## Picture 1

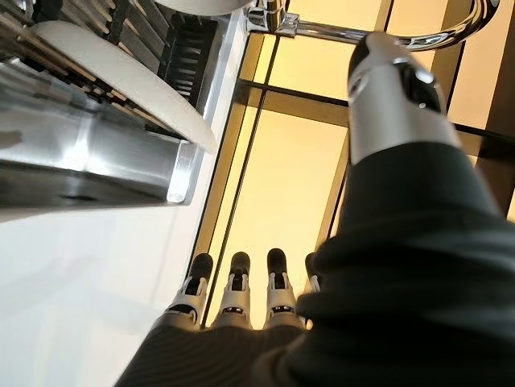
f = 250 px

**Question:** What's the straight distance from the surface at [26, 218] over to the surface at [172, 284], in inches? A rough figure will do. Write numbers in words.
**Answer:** fourteen inches

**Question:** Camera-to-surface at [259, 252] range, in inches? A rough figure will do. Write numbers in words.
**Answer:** twenty-one inches

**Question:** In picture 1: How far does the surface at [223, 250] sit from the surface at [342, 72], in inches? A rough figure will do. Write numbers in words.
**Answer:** seventeen inches

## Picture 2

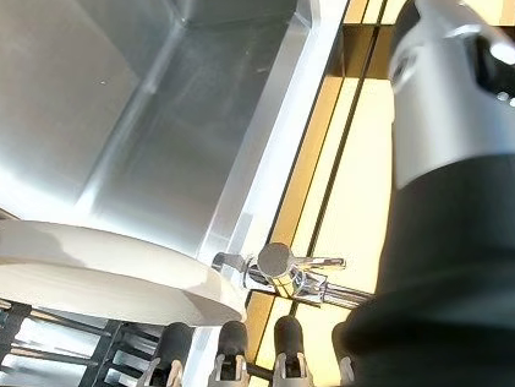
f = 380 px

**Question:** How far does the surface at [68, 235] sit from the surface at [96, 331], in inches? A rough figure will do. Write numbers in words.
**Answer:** nine inches

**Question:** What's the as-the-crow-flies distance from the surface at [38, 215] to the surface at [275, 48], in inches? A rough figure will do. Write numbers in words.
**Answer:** fourteen inches

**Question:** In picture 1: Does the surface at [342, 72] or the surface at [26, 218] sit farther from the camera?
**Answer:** the surface at [342, 72]

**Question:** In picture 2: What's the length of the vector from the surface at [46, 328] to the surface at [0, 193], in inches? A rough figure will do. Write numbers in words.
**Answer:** seven inches

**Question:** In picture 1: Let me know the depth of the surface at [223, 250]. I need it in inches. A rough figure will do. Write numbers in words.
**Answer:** twenty-one inches

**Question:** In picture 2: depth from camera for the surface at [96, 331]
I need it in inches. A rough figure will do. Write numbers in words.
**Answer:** fourteen inches

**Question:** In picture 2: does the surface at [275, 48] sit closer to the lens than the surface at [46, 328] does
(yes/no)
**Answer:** no

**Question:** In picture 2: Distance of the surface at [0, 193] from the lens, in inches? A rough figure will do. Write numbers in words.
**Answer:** seventeen inches

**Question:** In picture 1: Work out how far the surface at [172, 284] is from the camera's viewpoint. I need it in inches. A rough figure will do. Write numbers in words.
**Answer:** twenty inches

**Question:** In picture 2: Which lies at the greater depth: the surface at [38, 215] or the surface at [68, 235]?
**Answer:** the surface at [38, 215]

